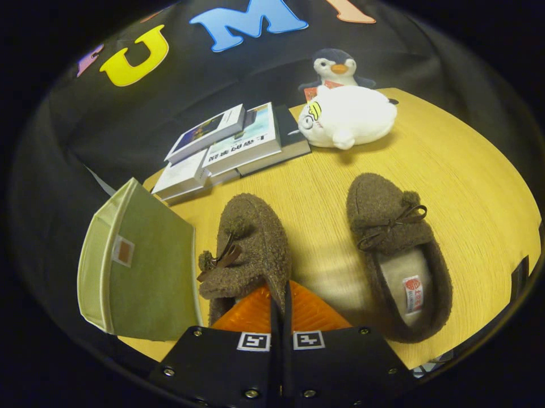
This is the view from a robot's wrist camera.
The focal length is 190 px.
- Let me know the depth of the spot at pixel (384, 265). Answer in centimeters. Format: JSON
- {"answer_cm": 15.8}
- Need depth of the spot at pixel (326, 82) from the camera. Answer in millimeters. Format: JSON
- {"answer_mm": 314}
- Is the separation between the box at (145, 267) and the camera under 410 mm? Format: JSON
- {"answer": true}
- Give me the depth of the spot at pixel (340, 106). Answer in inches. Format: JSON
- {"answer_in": 10.5}
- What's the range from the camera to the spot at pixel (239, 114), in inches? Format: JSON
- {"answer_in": 16.4}
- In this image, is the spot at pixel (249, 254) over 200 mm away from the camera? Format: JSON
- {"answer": false}
